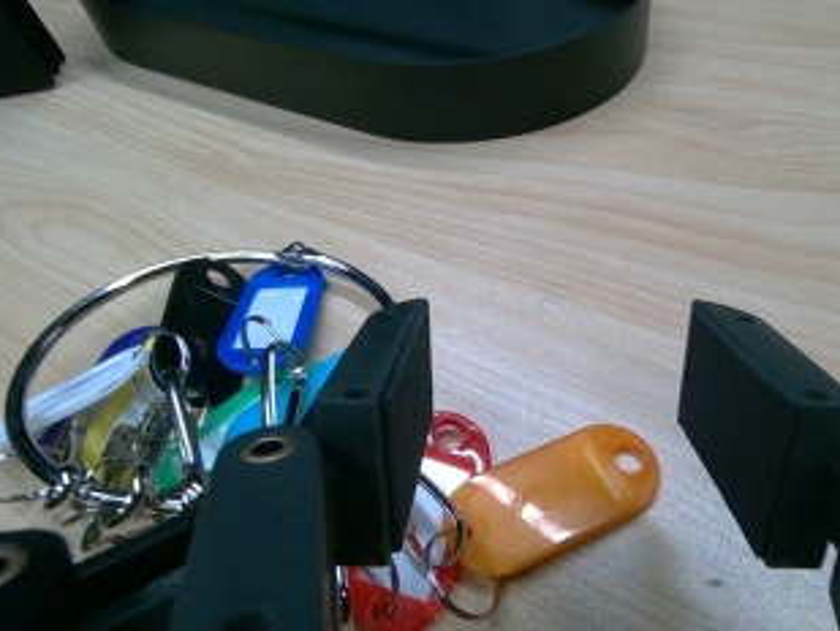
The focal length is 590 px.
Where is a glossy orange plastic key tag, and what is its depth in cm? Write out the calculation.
Position in the image: (577, 485)
Opposite edges: (468, 536), (650, 451)
Size in the image = sqrt((650 - 468)^2 + (536 - 451)^2) = 201 px
True size ≈ 4.3 cm
Depth = focal length * true size / size in the image = 590 * 4.3 / 201 = 12.6 cm
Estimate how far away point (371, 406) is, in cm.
7.0
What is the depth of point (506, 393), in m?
0.14
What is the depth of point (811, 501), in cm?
7.4
